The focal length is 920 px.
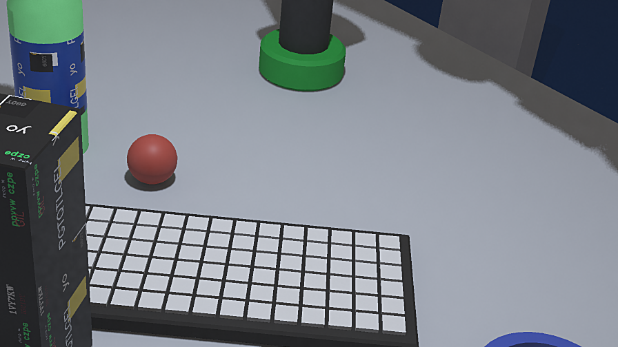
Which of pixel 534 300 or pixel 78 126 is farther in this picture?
pixel 534 300

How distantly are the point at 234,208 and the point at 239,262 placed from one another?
0.094 meters

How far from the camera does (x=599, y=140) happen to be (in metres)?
0.932

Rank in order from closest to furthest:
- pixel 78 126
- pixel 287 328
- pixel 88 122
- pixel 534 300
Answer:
pixel 78 126 → pixel 287 328 → pixel 534 300 → pixel 88 122

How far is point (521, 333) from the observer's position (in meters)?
0.642

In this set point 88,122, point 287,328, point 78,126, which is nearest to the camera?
point 78,126

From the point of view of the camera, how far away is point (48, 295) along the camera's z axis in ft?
1.556

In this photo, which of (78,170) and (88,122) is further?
(88,122)

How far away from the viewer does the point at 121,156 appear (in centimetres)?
82.6

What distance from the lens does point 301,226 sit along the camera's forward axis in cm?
74.0

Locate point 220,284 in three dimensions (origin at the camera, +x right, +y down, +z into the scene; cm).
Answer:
(-6.4, 8.0, 66.7)

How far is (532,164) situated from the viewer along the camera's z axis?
0.881m

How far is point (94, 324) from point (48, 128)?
0.748ft

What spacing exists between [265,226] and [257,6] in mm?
475

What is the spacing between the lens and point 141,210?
738mm

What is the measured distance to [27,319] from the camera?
46.9 centimetres

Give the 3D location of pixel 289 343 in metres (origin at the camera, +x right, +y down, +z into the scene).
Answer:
(-0.014, 0.118, 0.640)

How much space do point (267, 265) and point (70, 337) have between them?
201 mm

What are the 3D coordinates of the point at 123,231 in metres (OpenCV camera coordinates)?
(-0.143, 0.045, 0.708)

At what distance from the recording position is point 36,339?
0.476m

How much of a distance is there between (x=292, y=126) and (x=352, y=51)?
19.0cm

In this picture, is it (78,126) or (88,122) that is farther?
(88,122)

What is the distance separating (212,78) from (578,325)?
46.2cm
